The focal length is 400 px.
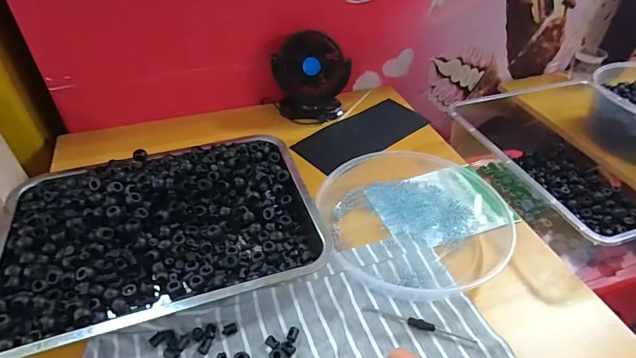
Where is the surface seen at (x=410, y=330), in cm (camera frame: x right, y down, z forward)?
(9.4, 15.4, 40.3)

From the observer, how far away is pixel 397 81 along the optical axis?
78.6 centimetres

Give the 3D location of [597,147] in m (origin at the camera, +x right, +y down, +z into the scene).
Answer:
(0.502, -0.057, 0.713)

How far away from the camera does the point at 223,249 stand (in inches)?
17.93

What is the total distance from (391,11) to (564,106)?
0.43 meters

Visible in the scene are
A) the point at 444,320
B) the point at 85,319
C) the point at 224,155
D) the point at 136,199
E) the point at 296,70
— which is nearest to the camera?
the point at 85,319

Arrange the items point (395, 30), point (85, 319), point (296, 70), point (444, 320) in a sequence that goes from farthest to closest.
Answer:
point (395, 30), point (296, 70), point (444, 320), point (85, 319)

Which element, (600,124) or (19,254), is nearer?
(19,254)

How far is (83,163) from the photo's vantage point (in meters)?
0.58

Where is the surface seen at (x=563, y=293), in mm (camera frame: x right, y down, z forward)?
(274, 127, 443)

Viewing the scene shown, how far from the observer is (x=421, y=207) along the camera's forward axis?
20.60 inches

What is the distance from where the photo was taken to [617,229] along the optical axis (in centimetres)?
59.9

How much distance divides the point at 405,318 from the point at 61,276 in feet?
1.17

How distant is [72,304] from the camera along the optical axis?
387 mm

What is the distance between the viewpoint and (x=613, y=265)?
55.7 centimetres

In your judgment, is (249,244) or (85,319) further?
(249,244)

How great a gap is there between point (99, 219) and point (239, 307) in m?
0.18

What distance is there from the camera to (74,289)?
0.40m

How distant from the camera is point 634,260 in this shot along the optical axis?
0.56 m

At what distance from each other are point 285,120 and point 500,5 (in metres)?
0.47

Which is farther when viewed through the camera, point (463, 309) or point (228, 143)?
point (228, 143)

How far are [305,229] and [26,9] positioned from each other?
1.536ft

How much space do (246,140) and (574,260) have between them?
0.51 meters
